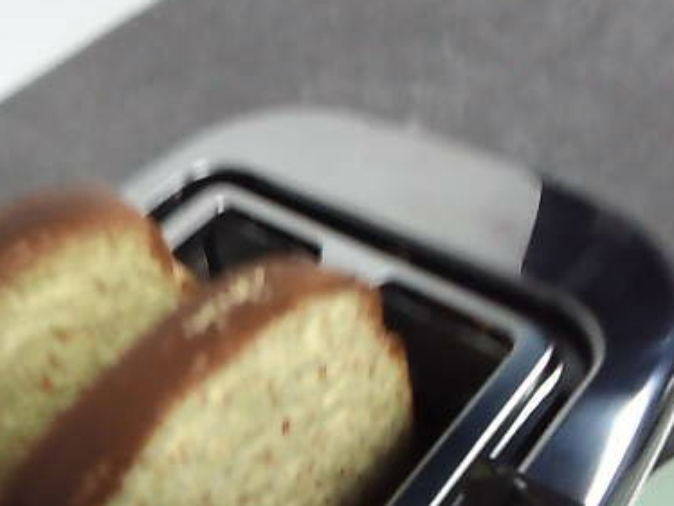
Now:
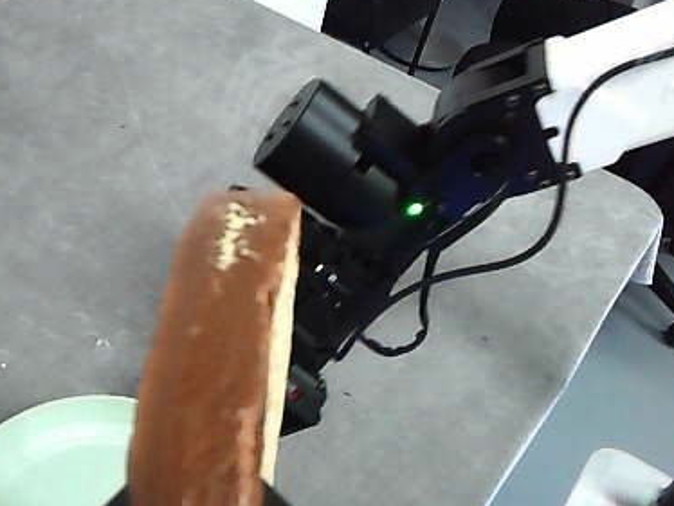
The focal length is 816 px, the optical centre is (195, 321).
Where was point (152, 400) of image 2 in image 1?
moved
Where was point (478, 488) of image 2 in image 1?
out of view
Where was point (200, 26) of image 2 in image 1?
out of view
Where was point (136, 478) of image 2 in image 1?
on the gripper
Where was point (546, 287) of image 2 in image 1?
out of view
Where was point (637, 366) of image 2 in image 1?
out of view
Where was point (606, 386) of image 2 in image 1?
out of view
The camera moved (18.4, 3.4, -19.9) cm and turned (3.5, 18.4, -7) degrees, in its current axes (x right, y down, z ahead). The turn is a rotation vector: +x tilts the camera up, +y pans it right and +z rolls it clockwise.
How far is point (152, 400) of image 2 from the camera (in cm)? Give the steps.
Match in image 1: it moved, so can't triangulate
Depth by eye ≈ 10.1 cm
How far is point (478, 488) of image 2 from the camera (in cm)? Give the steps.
Match in image 1: out of view, so can't triangulate
Depth by eye ≈ 60.7 cm
